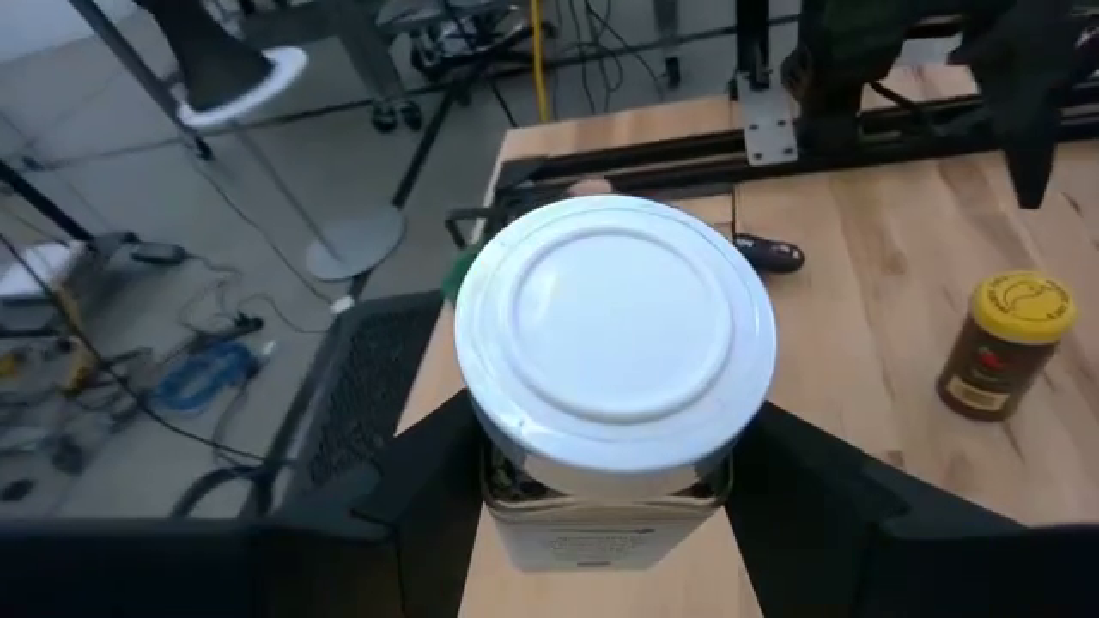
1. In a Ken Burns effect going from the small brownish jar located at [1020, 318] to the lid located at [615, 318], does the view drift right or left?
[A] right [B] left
B
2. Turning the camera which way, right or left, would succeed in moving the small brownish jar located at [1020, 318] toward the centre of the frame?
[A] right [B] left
A
